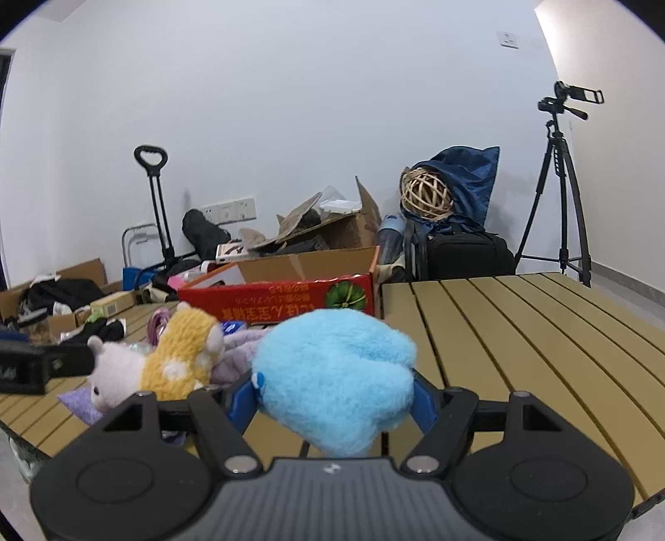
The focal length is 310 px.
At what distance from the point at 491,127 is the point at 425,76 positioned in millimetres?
337

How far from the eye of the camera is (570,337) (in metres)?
0.305

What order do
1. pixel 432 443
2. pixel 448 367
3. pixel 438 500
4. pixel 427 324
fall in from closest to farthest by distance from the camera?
pixel 438 500, pixel 432 443, pixel 448 367, pixel 427 324

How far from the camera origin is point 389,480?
5.2 centimetres

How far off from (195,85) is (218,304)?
4.057 feet

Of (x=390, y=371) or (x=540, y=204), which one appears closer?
(x=390, y=371)

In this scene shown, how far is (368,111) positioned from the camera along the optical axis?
105.1cm

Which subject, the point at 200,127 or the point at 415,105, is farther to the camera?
the point at 200,127

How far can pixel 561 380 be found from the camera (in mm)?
240

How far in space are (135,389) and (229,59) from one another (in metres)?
1.446

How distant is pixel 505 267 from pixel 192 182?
1285mm

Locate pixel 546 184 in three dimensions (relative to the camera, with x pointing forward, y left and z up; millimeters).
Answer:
(1022, -902, 490)

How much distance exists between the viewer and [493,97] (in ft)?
3.125

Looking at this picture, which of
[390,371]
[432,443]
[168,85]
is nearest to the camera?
[432,443]

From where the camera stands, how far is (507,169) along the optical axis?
1043mm

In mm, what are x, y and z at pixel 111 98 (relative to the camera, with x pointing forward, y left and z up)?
(1090, 1236, 1111)

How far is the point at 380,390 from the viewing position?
11.6cm

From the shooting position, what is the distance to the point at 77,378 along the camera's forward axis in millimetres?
348

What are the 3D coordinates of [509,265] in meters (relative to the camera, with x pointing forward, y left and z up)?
(0.778, -0.498, 0.097)

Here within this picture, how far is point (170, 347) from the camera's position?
0.737 feet

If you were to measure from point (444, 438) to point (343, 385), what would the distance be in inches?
2.16

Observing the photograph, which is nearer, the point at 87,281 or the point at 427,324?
the point at 427,324

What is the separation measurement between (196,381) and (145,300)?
82.1 centimetres
